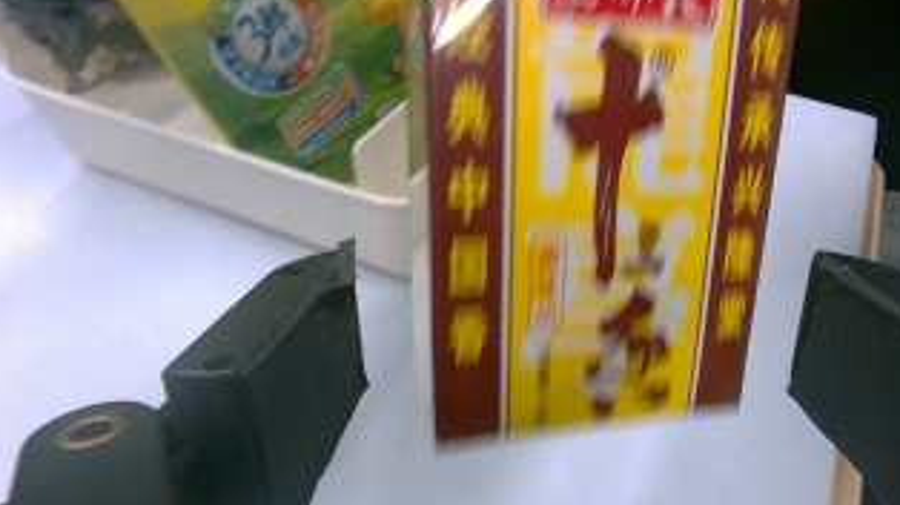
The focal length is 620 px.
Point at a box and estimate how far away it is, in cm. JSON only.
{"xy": [600, 90], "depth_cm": 10.9}
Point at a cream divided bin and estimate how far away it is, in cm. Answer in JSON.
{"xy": [136, 130], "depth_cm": 25.0}
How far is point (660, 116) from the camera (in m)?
0.112
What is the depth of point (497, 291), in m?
0.114
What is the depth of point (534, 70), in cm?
10.5
